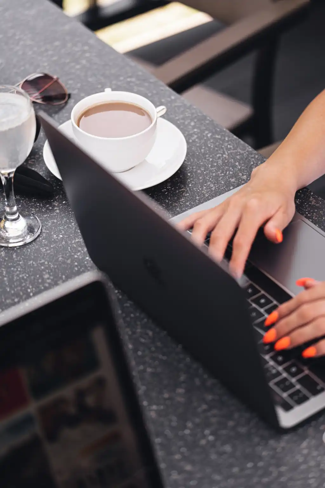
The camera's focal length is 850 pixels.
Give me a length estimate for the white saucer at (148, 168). roughly 15.5 centimeters
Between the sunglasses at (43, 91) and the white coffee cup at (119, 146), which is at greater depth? the sunglasses
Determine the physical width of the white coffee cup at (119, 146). roughly 9.1 centimeters
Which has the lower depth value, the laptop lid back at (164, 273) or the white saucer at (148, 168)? the laptop lid back
